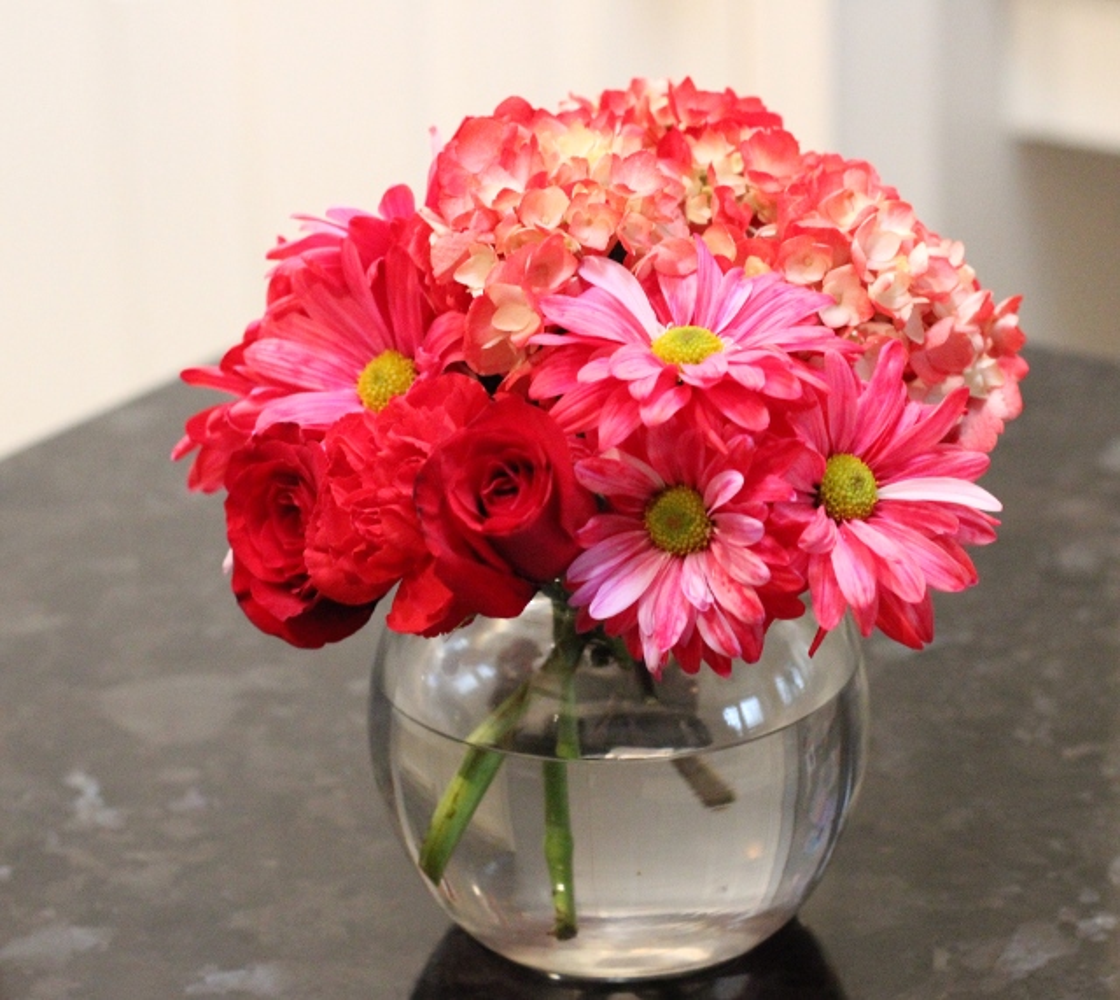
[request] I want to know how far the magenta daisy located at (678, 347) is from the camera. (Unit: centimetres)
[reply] 70.1
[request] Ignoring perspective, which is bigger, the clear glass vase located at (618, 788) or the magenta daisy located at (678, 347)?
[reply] clear glass vase
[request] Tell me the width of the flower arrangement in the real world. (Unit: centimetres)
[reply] 22.6
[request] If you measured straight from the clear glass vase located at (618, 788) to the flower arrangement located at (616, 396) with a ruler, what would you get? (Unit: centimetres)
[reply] 13.8
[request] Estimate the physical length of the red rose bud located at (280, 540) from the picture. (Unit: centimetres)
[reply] 6.0
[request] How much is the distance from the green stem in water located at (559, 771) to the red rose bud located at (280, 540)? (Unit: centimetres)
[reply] 10.8
